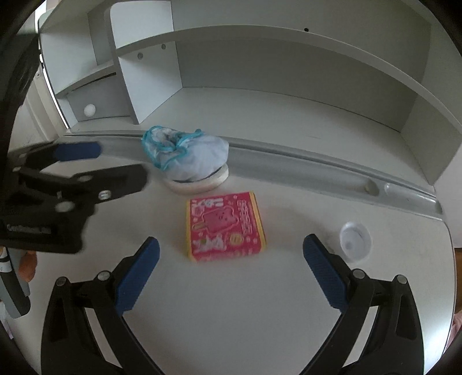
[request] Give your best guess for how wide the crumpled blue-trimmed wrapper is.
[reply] 0.041 m.
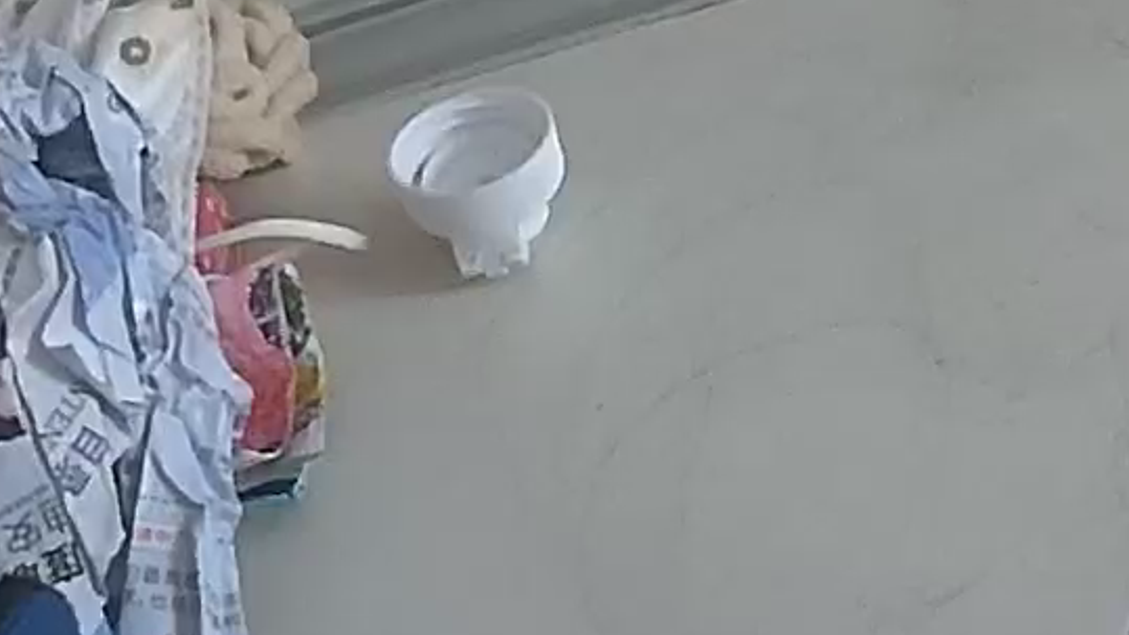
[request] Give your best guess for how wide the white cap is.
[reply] 0.031 m.
